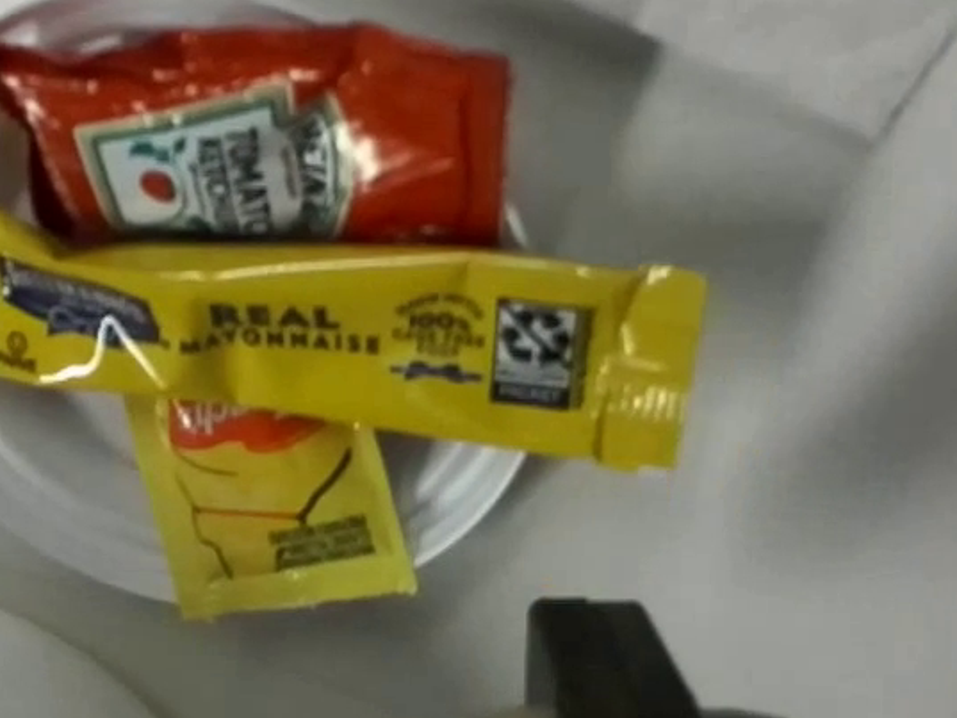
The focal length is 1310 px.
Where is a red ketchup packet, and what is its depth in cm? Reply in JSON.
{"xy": [221, 132], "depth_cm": 15.1}
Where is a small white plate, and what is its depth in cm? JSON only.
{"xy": [32, 444], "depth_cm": 20.3}
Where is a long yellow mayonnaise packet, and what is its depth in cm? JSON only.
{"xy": [467, 346], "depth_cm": 16.0}
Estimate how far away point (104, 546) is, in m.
0.209
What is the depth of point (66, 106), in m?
0.149
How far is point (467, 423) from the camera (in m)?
0.166
